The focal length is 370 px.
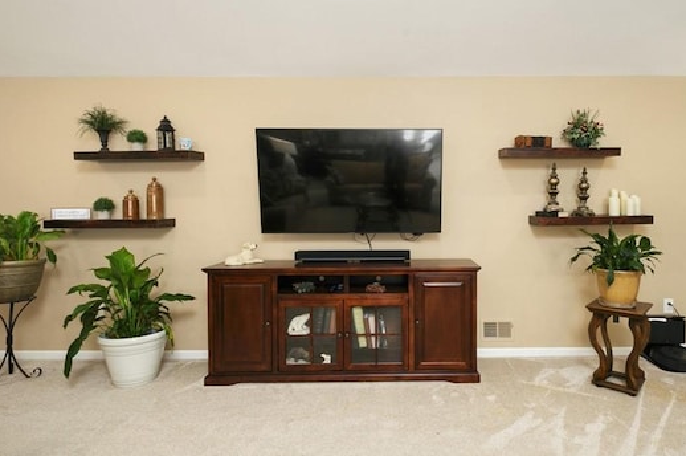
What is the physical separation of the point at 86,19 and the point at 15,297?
2033 millimetres

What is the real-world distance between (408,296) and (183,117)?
7.54 feet

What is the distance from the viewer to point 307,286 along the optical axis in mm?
2612

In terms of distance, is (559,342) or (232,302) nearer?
(232,302)

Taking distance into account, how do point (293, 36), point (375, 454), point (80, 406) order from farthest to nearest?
point (293, 36), point (80, 406), point (375, 454)

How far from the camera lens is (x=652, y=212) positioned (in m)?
3.08

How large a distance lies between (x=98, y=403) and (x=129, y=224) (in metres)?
1.23

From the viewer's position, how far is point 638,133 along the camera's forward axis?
3.06 metres

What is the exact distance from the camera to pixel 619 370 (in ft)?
9.13

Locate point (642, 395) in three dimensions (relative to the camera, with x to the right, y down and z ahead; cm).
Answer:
(189, 105, 240)

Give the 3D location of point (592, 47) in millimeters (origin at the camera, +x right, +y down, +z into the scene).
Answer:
(1902, -1383, 2814)

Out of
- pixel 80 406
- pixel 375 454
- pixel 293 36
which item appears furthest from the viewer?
pixel 293 36

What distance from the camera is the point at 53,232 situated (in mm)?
2654

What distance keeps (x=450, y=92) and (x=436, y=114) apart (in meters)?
0.22

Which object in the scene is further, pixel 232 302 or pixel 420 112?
pixel 420 112

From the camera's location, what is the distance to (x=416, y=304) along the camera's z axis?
2584 millimetres

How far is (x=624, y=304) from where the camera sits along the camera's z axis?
245cm

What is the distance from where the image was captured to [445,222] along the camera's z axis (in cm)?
305

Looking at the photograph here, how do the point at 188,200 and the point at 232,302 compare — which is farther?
the point at 188,200

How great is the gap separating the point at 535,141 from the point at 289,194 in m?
1.95

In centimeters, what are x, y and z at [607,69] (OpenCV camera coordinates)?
(213, -128, 299)

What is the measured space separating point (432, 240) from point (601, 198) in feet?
4.71

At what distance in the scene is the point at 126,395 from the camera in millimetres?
2399
